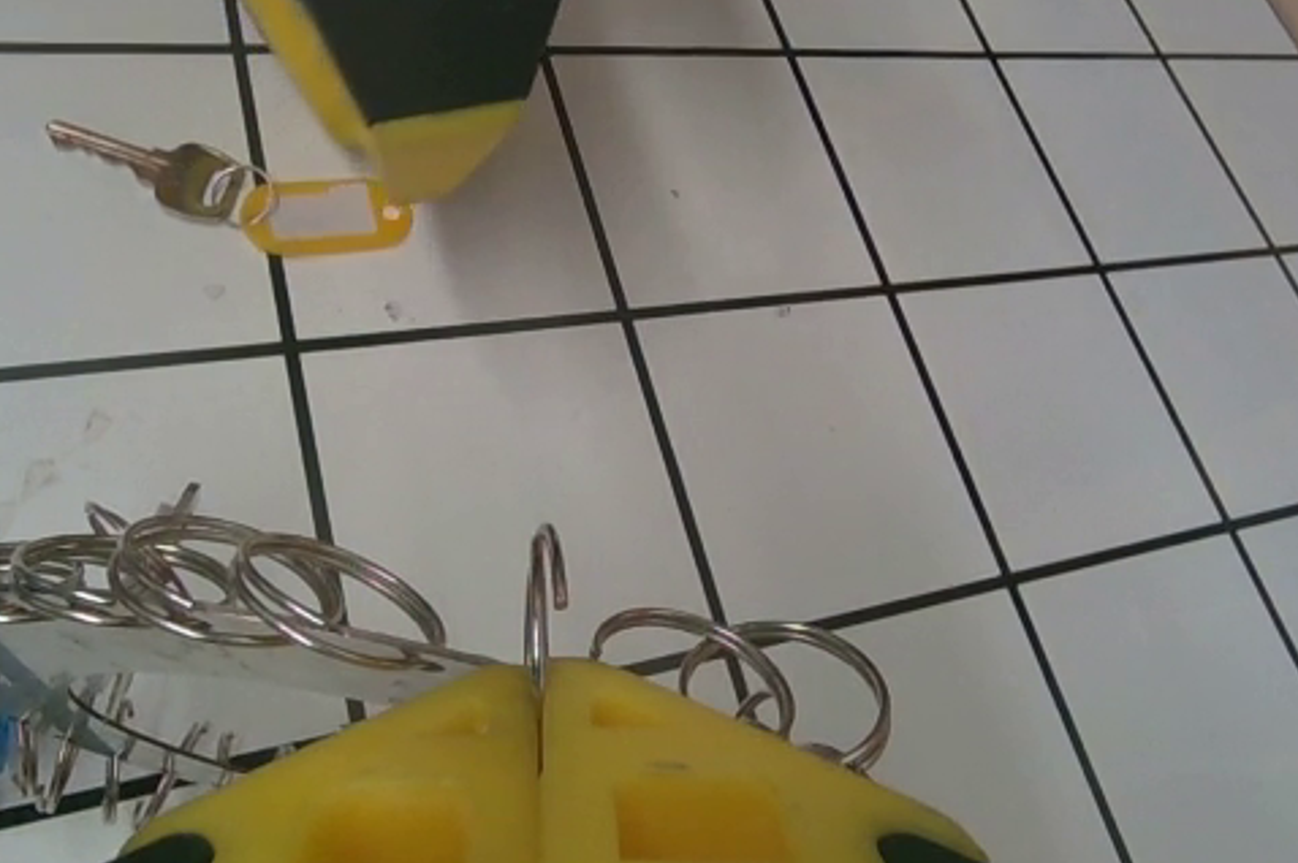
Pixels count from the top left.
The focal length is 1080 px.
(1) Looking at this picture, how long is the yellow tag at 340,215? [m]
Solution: 0.048
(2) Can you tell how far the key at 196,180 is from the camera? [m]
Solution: 0.297
